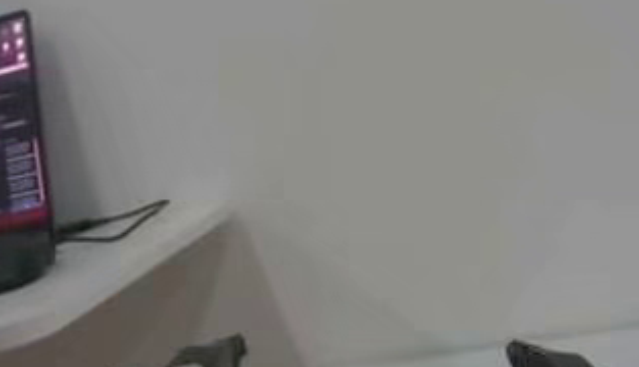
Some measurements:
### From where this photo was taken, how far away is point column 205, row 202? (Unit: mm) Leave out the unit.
759

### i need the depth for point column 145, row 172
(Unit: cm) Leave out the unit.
77.1

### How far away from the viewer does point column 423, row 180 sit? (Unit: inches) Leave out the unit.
27.4

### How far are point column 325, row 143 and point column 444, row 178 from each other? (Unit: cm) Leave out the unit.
13.0

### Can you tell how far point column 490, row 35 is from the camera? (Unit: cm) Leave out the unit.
65.7

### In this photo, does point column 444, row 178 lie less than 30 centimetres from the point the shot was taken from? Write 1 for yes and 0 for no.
0

